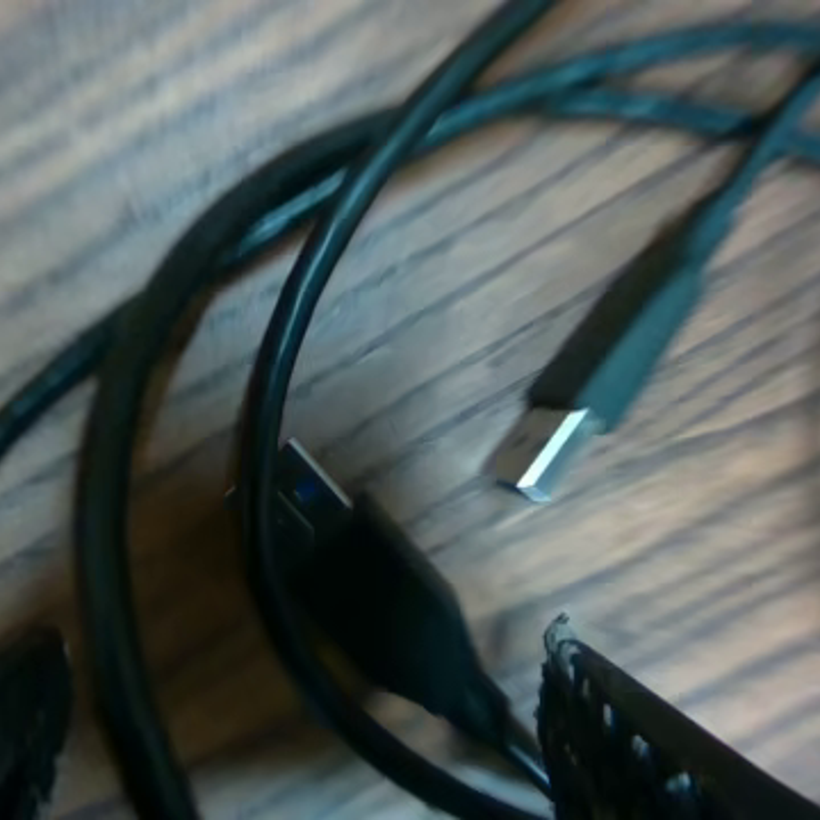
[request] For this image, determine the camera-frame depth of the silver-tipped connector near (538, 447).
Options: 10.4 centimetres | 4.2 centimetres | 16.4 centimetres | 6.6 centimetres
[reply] 10.4 centimetres
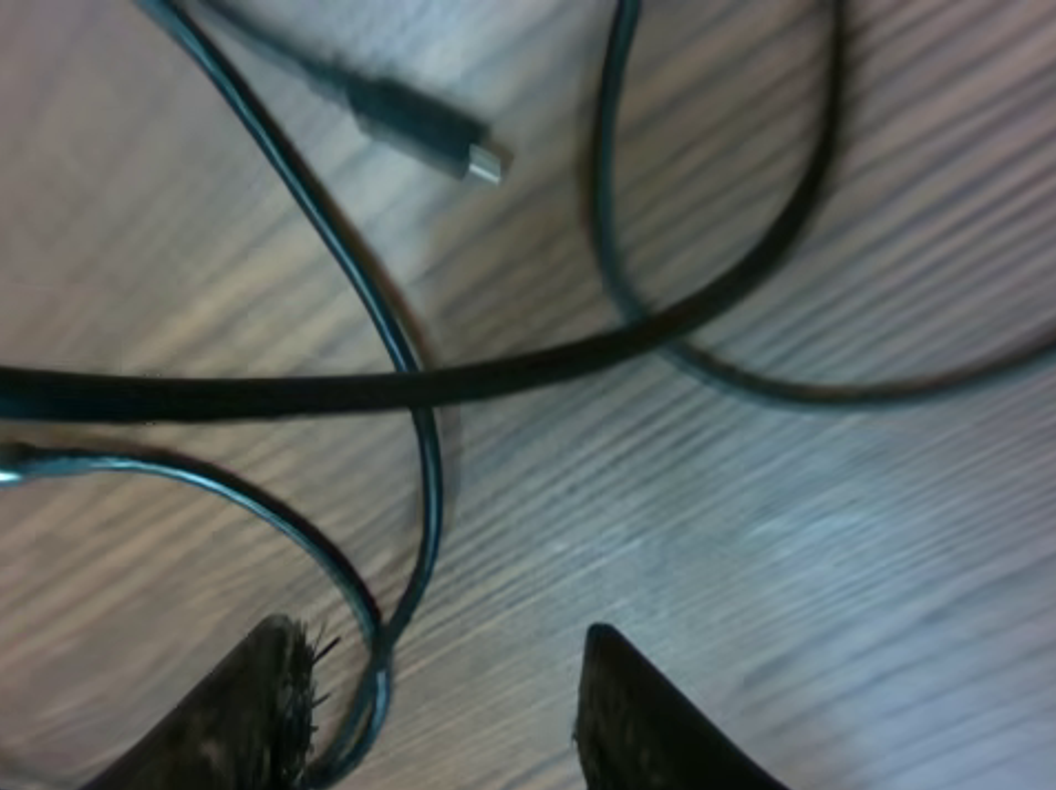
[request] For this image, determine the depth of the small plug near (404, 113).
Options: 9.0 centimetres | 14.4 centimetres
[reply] 14.4 centimetres
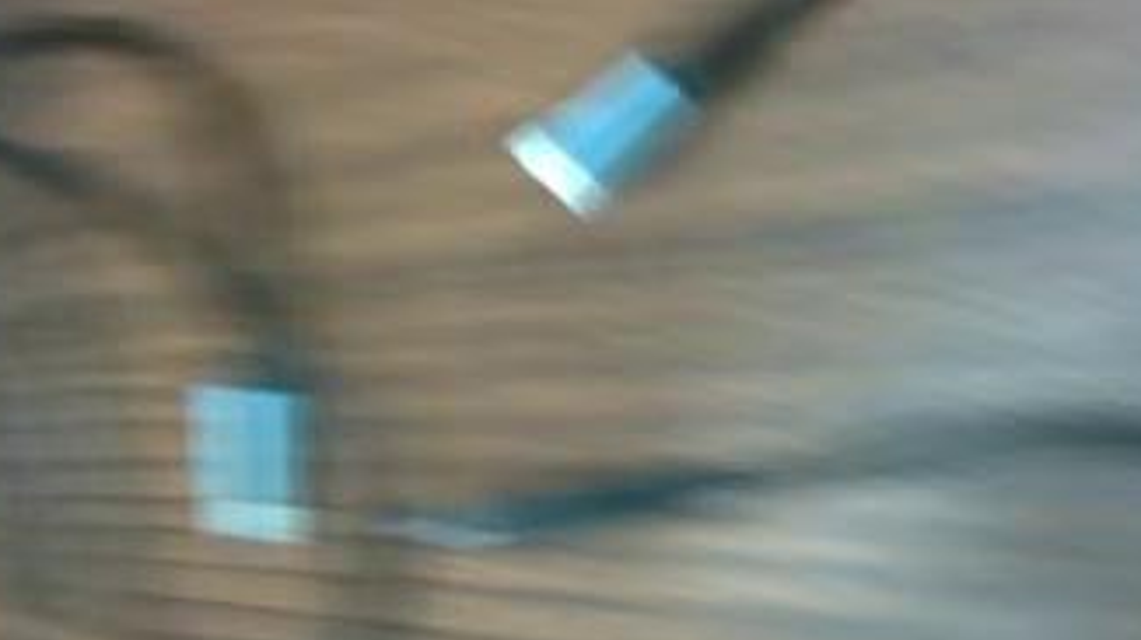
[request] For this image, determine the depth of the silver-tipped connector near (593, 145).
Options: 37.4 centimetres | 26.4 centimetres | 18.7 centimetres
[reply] 18.7 centimetres
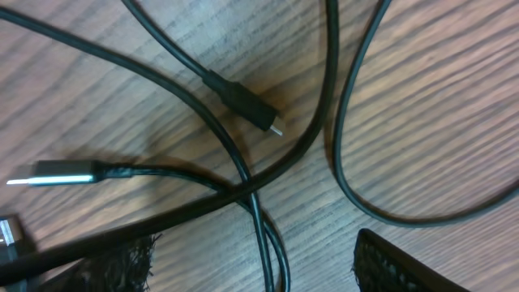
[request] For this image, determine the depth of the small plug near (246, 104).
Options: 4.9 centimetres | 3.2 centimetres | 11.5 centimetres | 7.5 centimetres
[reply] 11.5 centimetres
